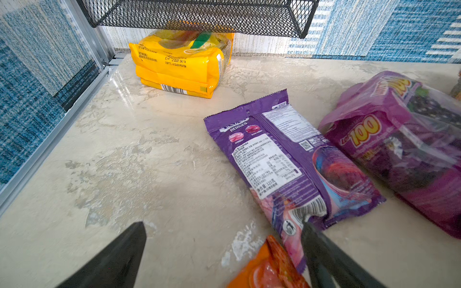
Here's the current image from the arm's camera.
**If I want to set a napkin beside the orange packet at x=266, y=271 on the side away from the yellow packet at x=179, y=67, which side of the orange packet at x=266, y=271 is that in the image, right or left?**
Right.

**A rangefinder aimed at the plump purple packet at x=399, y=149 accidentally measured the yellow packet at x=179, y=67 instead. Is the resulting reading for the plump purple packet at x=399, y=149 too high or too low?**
Too high.

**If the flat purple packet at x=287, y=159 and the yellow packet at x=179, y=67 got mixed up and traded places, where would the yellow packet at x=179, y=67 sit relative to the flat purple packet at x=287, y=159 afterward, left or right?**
Right.

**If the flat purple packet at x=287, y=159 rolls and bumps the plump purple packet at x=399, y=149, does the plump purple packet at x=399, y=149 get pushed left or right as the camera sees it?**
Right.

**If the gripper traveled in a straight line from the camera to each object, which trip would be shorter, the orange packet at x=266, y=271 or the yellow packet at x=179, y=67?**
The orange packet.

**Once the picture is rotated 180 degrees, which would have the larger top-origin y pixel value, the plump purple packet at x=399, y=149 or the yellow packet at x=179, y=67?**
The yellow packet.

